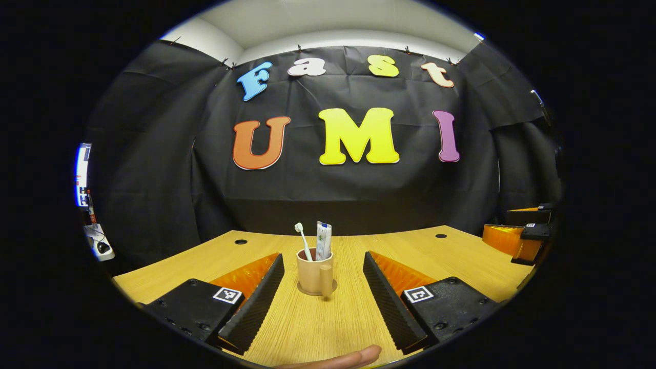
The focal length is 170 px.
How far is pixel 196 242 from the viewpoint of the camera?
1.905 feet

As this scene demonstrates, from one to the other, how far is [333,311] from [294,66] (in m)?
1.164

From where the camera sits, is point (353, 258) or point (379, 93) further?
point (379, 93)

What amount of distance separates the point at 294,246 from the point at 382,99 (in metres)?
0.829

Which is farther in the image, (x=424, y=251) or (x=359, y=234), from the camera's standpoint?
(x=359, y=234)

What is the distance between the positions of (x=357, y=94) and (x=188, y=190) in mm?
971

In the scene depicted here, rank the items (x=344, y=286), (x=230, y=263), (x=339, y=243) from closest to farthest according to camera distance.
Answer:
(x=344, y=286), (x=230, y=263), (x=339, y=243)

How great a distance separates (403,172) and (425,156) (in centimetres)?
14.5

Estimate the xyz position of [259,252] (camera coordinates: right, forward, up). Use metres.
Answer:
(-0.213, 0.459, -0.238)

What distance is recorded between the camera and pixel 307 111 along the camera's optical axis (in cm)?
67.6

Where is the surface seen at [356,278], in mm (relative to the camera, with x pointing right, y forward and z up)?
(72, 325, -239)

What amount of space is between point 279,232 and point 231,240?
0.702 feet

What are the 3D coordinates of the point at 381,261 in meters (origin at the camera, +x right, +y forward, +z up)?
(0.048, 0.123, -0.072)

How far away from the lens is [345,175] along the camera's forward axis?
0.655 metres

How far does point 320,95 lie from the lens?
2.212ft

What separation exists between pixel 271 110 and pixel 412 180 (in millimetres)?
740

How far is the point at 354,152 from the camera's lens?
0.658m

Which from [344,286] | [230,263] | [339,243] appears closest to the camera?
[344,286]

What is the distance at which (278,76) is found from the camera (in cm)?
69.0

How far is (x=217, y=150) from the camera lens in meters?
0.627

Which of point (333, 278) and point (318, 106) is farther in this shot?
point (318, 106)

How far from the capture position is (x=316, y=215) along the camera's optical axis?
0.654m

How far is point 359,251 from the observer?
48.0 centimetres
